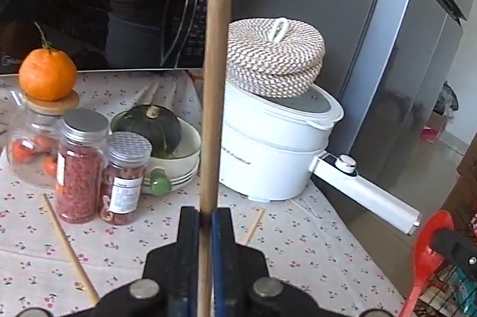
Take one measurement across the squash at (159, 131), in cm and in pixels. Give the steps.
Physical span ~ 9.6 cm
Edge pixels: (126, 111), (178, 143)
Span in the image = sqrt((178 - 126)**2 + (143 - 111)**2) = 61 px
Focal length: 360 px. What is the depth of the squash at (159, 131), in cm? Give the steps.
Depth = focal length * physical span / span in the image = 360 * 9.6 / 61 = 56.7 cm
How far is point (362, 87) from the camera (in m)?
0.677
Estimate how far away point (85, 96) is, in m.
0.654
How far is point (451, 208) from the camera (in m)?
1.006
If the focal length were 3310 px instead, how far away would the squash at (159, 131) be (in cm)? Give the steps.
Depth = focal length * physical span / span in the image = 3310 * 9.6 / 61 = 520.9 cm
